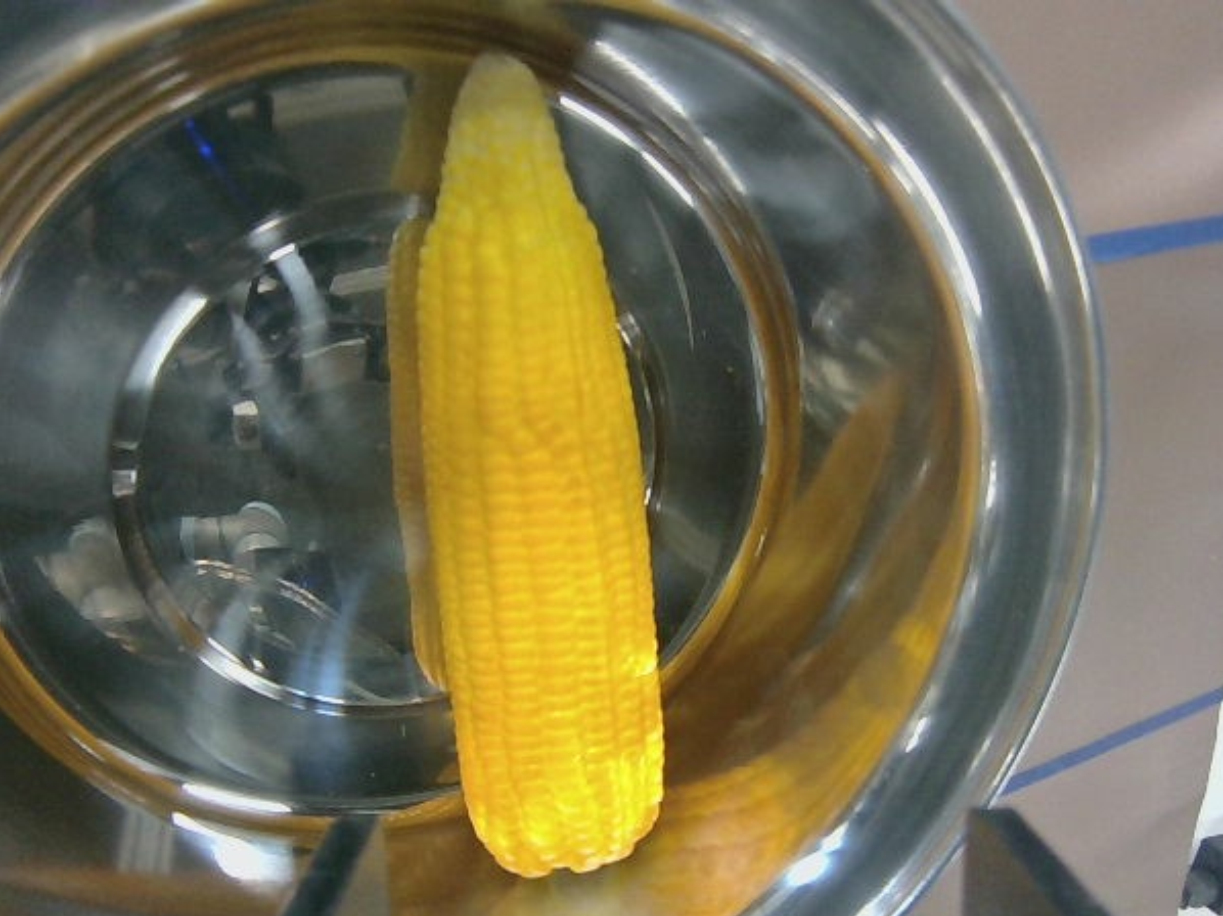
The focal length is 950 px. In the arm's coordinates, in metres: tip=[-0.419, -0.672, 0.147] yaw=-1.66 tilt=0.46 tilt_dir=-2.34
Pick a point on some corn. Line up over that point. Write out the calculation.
Corn: pixel (534, 495)
Going straight down, the gripper lands at: (565, 677)
Offset right in the picture: about -0.004 m
Offset up in the picture: about 0.041 m
Picture right, in the arm's axes = (cos(yaw), sin(yaw)) = (cos(-1.66), sin(-1.66)) = (-0.089, -0.996)
Picture up, in the arm's axes = (-sin(yaw), cos(yaw)) = (0.996, -0.089)
Move = offset right * picture right + offset up * picture up = -0.004 * (-0.089, -0.996) + 0.041 * (0.996, -0.089) = (0.041, 0.000) m
New position = tip + move = (-0.419, -0.672) + (0.041, 0.000) = (-0.378, -0.672) m
Length of the move = sqrt(0.041^2 + 0.000^2) = 0.041 m
Lined up before the move (within 0.02 m)? 0.041 >= 0.02, so no
